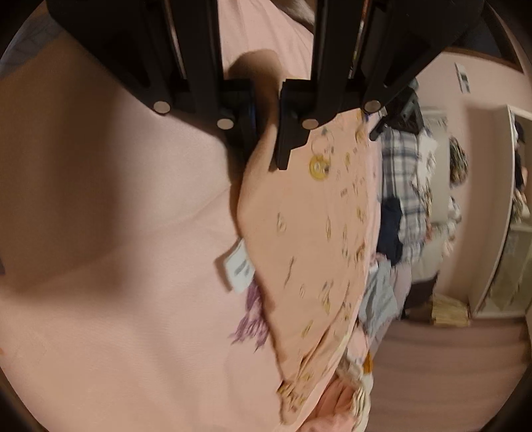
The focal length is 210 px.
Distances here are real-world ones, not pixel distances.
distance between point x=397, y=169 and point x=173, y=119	94 centimetres
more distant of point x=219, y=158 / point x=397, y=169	point x=397, y=169
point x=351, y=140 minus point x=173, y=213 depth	19 centimetres
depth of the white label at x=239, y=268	10 centimetres
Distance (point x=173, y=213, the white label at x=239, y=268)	4 centimetres
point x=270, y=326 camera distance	13 centimetres
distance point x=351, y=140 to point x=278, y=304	25 centimetres
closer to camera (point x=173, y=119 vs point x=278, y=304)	point x=173, y=119
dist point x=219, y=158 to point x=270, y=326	11 centimetres
